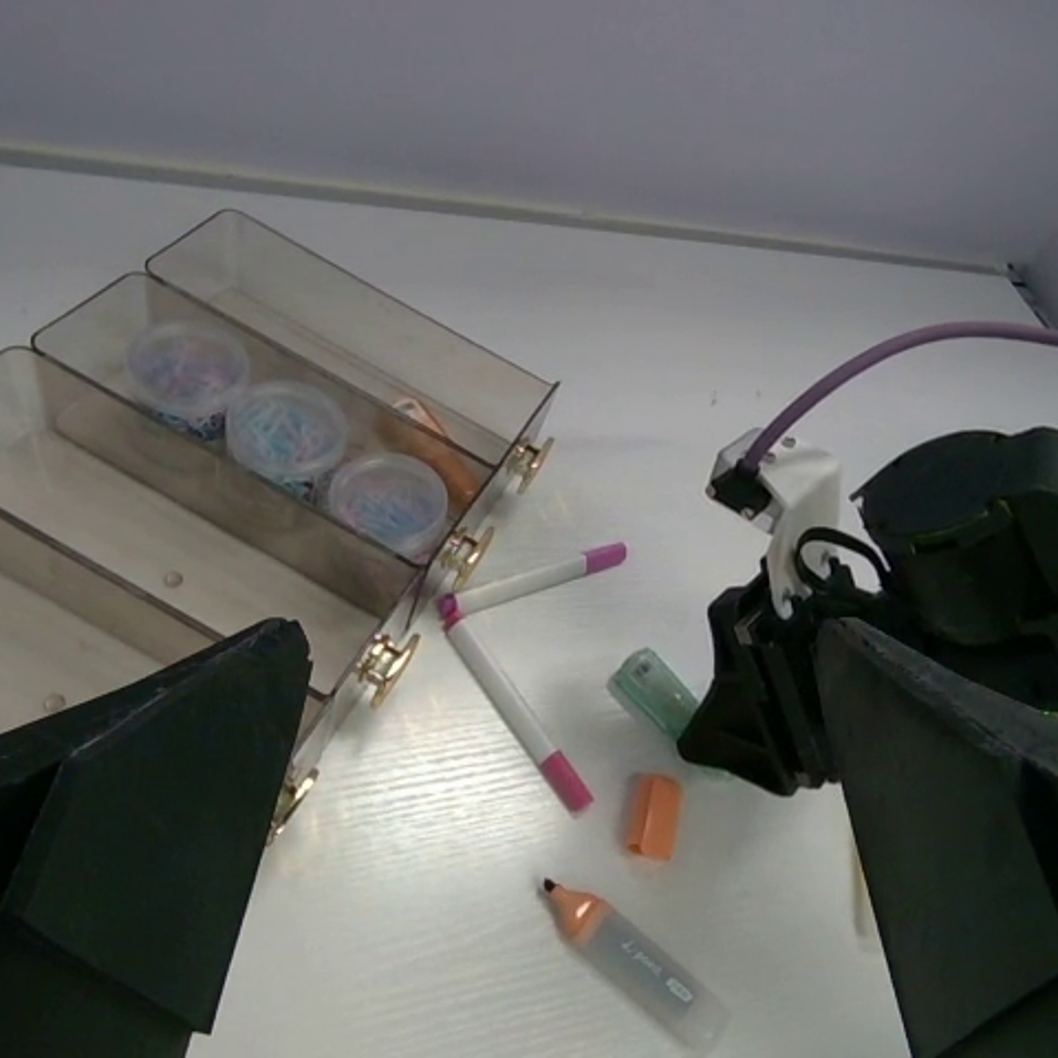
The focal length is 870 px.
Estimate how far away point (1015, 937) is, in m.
0.08
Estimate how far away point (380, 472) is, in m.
0.44
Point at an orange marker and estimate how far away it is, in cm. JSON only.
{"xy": [598, 931], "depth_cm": 39.2}
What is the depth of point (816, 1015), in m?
0.41
